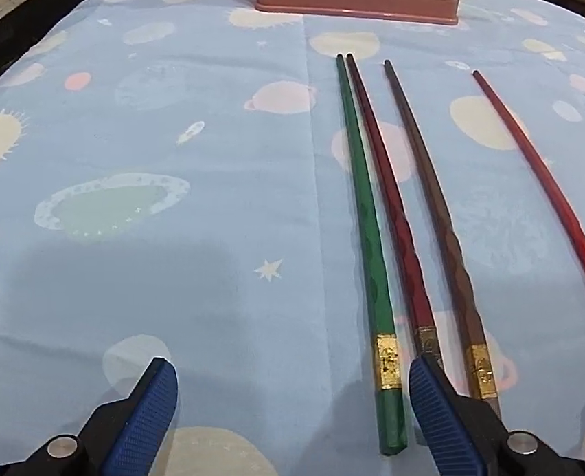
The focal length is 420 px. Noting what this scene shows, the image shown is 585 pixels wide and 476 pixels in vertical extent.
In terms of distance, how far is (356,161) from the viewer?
0.196 m

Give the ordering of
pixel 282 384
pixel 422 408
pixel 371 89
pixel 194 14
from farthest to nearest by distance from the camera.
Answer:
pixel 194 14
pixel 371 89
pixel 282 384
pixel 422 408

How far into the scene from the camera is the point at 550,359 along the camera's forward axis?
0.441ft

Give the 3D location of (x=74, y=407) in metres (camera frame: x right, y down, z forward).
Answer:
(-0.074, 0.057, 0.121)

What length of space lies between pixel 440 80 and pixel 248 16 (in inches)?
6.63

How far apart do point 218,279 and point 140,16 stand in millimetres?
293

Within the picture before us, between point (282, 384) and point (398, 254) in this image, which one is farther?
point (398, 254)

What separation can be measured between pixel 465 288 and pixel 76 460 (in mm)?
139

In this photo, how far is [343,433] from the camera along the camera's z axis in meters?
0.120

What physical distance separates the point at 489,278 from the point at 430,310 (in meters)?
0.034

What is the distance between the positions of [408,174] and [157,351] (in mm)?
136

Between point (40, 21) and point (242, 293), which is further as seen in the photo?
point (40, 21)

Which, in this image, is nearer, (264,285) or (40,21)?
(264,285)

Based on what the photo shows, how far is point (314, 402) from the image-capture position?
5.00 inches

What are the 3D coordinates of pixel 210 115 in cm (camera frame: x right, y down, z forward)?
(-4.5, -6.7, 22.2)

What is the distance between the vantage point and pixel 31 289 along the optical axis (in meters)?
0.149

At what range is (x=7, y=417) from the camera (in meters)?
0.115

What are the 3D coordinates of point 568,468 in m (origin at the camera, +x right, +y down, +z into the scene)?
(0.059, 0.049, 0.066)

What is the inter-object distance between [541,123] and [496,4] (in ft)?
0.892

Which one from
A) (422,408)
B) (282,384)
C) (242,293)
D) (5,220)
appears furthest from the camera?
(5,220)

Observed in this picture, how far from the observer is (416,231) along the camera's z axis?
172 millimetres

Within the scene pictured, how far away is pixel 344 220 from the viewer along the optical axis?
17.5 cm

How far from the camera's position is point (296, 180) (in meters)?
0.189
